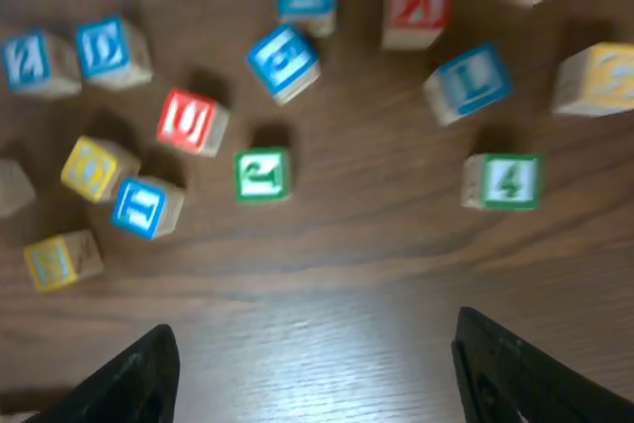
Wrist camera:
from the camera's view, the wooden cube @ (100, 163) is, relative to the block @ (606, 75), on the left.
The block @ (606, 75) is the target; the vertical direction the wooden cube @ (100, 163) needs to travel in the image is up.
